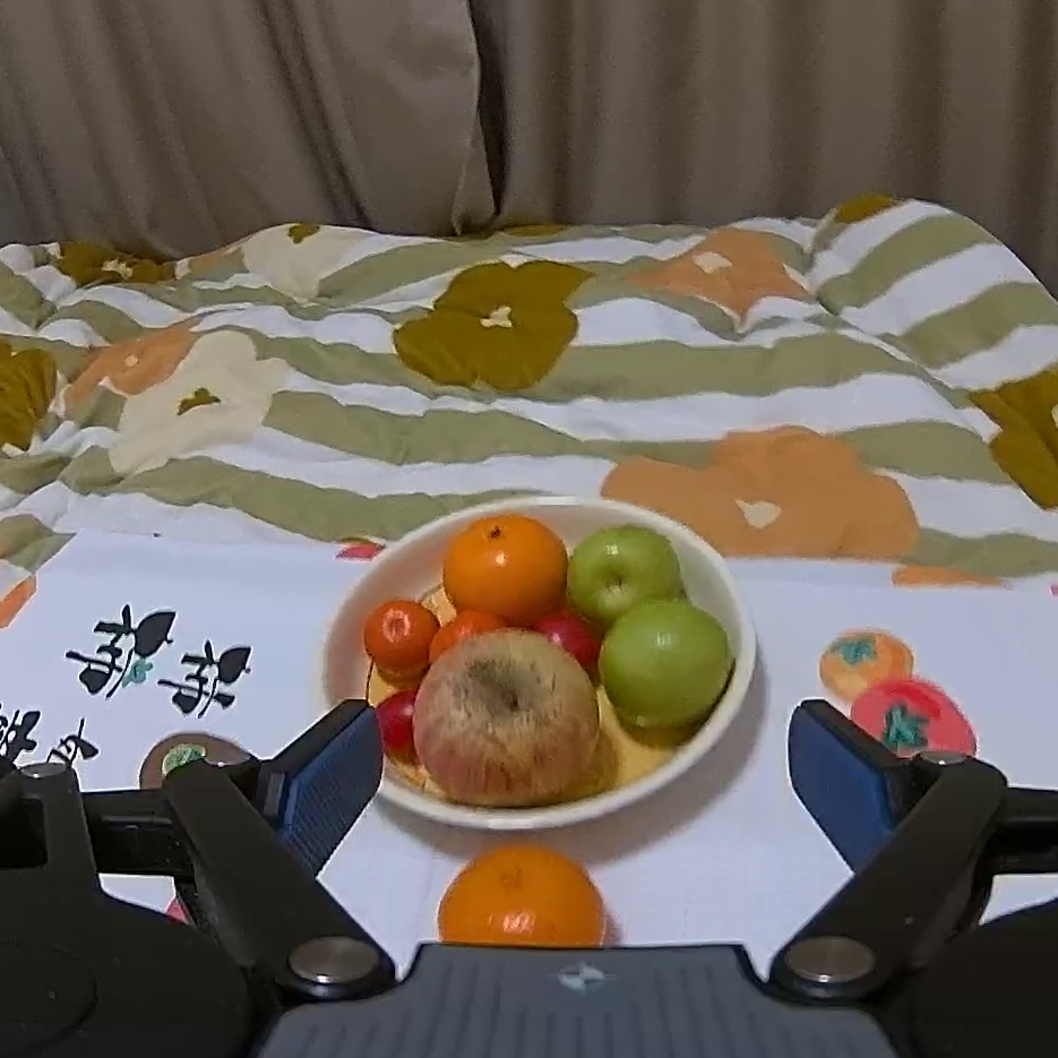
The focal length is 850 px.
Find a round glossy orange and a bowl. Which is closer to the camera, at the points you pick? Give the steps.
Round glossy orange: at (398, 633), depth: about 38.7 cm
Bowl: at (405, 571), depth: about 43.5 cm
Compare the depths: 38.7 < 43.5
Answer: round glossy orange
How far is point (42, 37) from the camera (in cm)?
121.9
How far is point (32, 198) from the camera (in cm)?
146.0
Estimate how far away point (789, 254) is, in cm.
119.9
